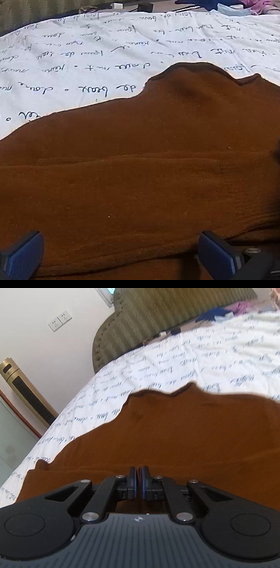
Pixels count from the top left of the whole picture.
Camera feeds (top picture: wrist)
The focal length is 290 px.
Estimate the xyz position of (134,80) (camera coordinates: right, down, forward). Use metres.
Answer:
(-0.007, -0.080, 0.378)

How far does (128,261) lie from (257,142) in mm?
161

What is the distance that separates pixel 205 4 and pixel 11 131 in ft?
3.485

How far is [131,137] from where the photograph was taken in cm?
26.1

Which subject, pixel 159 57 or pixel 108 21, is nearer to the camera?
pixel 159 57

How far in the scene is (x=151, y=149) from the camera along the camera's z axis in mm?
244

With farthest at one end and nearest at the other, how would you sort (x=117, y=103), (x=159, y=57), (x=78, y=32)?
(x=78, y=32), (x=159, y=57), (x=117, y=103)

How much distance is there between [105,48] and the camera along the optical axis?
478 mm

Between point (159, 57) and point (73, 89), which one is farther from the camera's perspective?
point (159, 57)

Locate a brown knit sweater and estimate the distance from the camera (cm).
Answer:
[124,178], 20.6 cm

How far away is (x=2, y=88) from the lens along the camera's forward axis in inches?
13.95

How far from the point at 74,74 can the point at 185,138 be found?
0.700ft

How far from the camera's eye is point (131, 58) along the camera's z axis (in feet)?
1.432

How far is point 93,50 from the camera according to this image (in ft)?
1.559

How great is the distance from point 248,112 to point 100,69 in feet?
0.712

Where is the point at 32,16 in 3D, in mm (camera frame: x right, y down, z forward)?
(-427, -513, 1048)

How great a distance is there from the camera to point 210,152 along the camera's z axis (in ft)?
0.780

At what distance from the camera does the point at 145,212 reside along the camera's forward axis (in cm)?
18.0

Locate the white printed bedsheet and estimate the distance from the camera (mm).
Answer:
(85, 62), 431 mm
